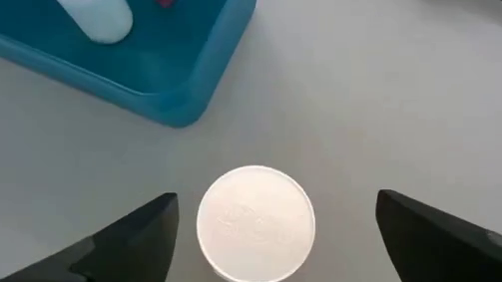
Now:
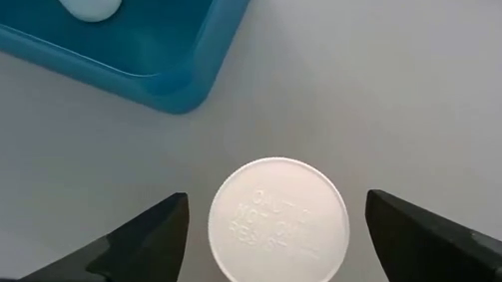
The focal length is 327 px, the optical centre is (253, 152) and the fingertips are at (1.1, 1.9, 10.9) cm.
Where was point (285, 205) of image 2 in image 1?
[262, 206]
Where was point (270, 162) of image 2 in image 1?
[250, 170]
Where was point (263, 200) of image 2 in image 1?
[244, 202]
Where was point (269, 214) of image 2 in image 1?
[249, 213]
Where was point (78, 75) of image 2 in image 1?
[90, 90]
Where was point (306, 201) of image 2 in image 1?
[280, 203]
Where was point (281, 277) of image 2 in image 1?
[258, 266]
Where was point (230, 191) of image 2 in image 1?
[215, 194]
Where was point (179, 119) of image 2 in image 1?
[178, 132]
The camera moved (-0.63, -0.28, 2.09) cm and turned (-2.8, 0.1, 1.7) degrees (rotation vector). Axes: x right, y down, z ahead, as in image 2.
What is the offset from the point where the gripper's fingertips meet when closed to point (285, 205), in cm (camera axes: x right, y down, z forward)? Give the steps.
In image 1: (262, 206)
Lens distortion: small
Corrected for the turn = (262, 206) rotated by (2.8, -0.1, -1.7) degrees = (263, 189)
Disparity in x = 263 - 285 = -22 px
Pixels from centre = 263 - 253 = 10 px
Depth = (focal length * move right - pixels from centre * move ahead) / disparity = (327 * (-0.63) - 10 * 2.09) / (-22) = (-206.01 - 20.9) / (-22) = -226.91 / (-22) = 10.3 cm
Right of the camera = (x - centre x) * depth / focal length = (285 - 253) * 10.3 / 327 = 1.0 cm
Down from the camera = (y - centre y) * depth / focal length = (205 - 152) * 10.3 / 327 = 1.7 cm
From the fingertips = (right, down, depth) - fingertips = (1.0, 1.7, 10.3) - (1.1, 1.9, 10.9) = (-0.1, -0.2, -0.6) cm
Between the fingers? yes
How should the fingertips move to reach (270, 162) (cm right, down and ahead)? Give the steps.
In image 1: (250, 170)
Lens distortion: small
Corrected for the turn = (250, 170) rotated by (2.8, -0.1, -1.7) degrees = (250, 154)
Disparity in x = 250 - 270 = -20 px
Pixels from centre = 250 - 253 = -3 px
Depth = (focal length * move right - pixels from centre * move ahead) / disparity = (327 * (-0.63) - (-3) * 2.09) / (-20) = (-206.01 - (-6.27)) / (-20) = -199.74 / (-20) = 10.0 cm
Right of the camera = (x - centre x) * depth / focal length = (270 - 253) * 10.0 / 327 = 0.5 cm
Down from the camera = (y - centre y) * depth / focal length = (162 - 152) * 10.0 / 327 = 0.3 cm
From the fingertips = (right, down, depth) - fingertips = (0.5, 0.3, 10.0) - (1.1, 1.9, 10.9) = (-0.6, -1.6, -0.9) cm
Between the fingers? maybe
